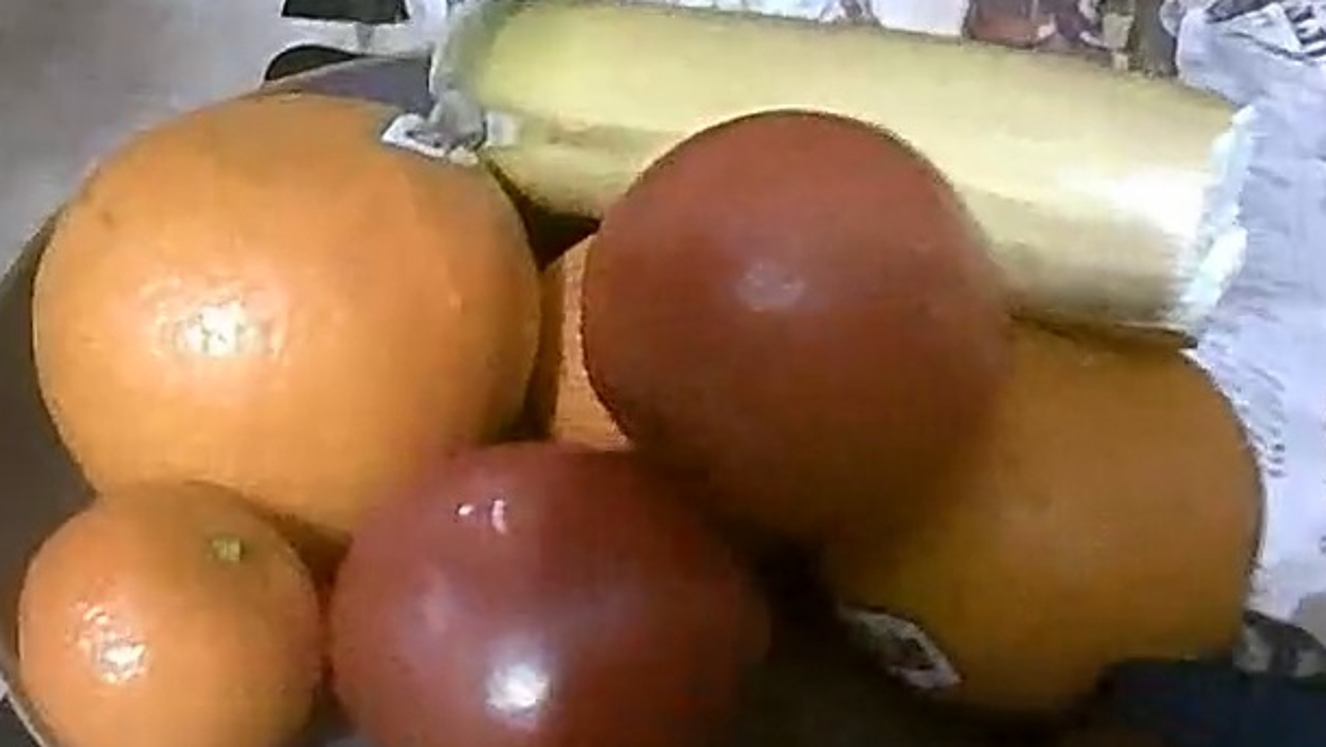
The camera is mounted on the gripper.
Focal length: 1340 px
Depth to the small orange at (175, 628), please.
0.130 m

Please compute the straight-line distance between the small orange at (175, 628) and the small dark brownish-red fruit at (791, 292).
0.070 m

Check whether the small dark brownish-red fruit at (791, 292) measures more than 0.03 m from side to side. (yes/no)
yes

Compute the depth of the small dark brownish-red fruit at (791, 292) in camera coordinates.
0.129 m

